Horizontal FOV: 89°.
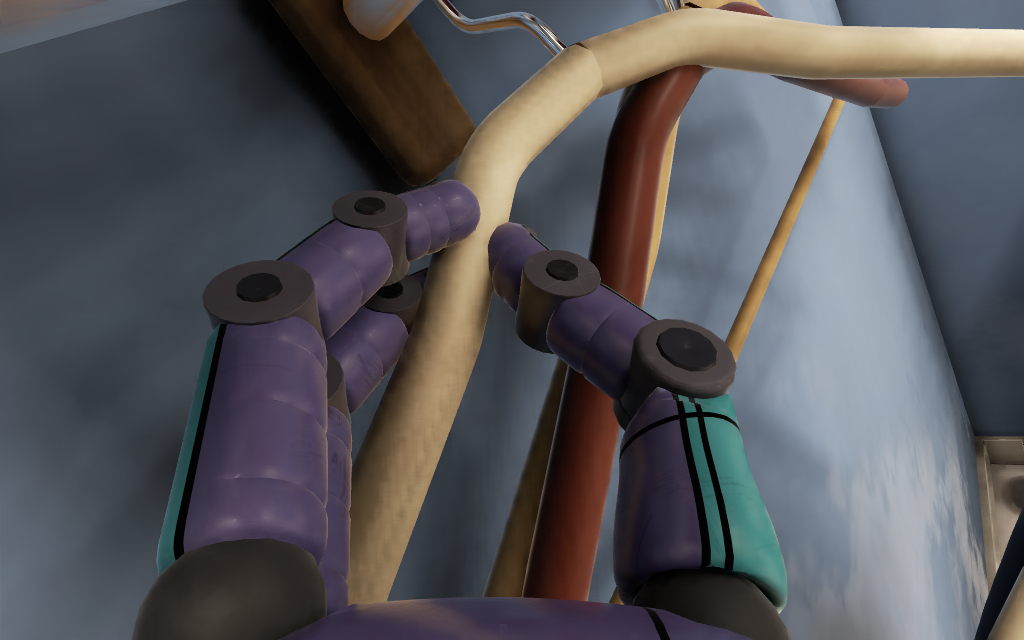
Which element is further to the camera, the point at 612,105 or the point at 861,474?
the point at 861,474

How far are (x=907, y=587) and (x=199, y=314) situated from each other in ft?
1.91

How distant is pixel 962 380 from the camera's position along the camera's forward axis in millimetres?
900

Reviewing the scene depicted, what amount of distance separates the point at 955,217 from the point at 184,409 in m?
0.96

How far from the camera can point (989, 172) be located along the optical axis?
689 millimetres

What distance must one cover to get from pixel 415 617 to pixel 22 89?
110 millimetres

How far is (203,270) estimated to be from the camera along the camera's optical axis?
0.10m

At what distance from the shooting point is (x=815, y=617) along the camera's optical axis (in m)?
0.30

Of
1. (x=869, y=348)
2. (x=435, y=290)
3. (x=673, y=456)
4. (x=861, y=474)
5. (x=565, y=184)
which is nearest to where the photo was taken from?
(x=673, y=456)

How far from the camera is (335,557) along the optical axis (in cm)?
5.5

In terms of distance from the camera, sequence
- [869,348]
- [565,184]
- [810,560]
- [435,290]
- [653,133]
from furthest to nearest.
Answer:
[869,348], [810,560], [565,184], [653,133], [435,290]

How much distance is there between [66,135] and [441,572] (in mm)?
120

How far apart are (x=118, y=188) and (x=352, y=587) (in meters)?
0.08

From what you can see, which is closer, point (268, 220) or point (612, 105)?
point (268, 220)

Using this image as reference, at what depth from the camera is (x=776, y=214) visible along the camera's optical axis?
1.178ft

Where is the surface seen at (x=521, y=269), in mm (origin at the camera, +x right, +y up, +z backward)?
(2, 8, -82)

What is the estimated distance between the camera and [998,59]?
140 millimetres

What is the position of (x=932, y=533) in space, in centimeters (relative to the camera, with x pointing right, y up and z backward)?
(45.3, -23.0, -56.1)

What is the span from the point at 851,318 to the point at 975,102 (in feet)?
1.41

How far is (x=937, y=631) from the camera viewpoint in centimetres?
50.6

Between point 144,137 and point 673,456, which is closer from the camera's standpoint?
point 673,456

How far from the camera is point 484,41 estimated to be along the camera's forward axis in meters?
0.17

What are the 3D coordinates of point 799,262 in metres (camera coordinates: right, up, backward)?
(0.209, 0.042, -0.379)
